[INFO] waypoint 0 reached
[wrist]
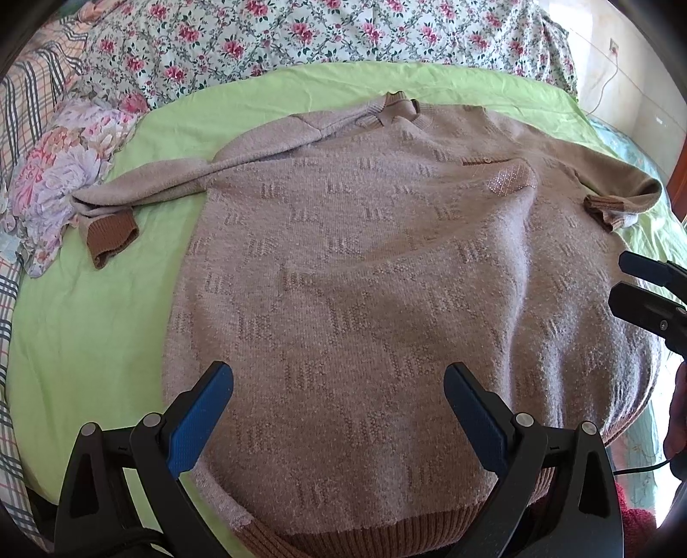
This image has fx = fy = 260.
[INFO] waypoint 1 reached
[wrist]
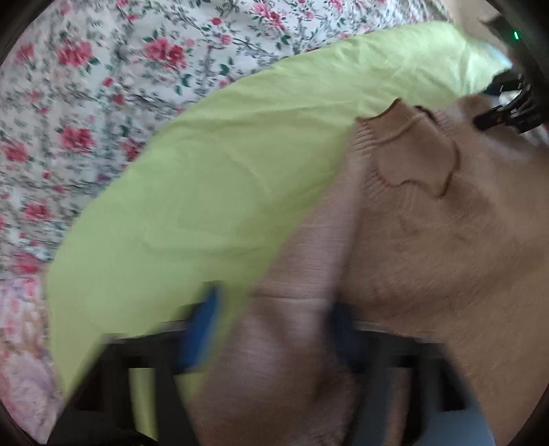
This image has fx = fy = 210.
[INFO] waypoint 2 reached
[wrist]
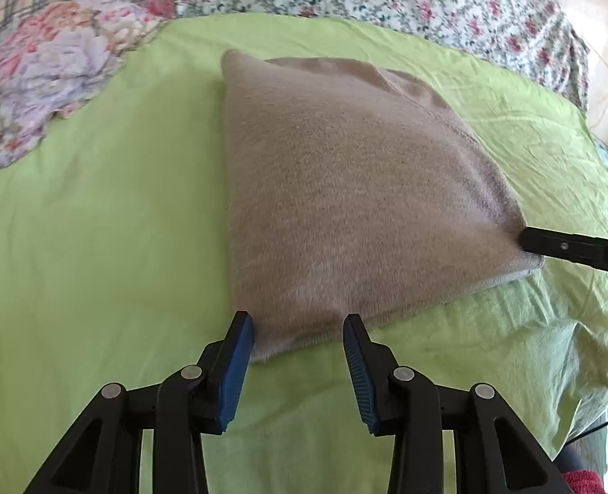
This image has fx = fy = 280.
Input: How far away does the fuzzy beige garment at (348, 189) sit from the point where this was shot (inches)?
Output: 5.7 inches
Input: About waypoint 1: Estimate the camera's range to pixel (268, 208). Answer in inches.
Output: 6.0 inches
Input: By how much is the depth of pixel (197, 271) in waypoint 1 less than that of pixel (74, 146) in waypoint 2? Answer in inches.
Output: 2.6 inches
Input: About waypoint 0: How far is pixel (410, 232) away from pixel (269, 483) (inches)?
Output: 8.3 inches
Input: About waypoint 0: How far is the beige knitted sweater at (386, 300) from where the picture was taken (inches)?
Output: 6.7 inches
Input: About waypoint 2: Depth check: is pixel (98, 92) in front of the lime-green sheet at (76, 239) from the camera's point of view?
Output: no
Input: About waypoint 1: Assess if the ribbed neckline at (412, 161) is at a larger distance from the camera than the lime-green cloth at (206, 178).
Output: no
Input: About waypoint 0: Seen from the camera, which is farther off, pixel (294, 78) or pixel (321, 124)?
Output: pixel (294, 78)
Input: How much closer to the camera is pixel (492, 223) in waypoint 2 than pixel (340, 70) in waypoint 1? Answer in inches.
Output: 1.4 inches
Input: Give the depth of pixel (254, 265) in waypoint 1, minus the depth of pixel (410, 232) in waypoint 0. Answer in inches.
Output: -3.1 inches
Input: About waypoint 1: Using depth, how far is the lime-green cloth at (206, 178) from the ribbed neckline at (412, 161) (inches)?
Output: 6.7 inches
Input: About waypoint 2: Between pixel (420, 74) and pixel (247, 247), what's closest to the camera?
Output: pixel (247, 247)
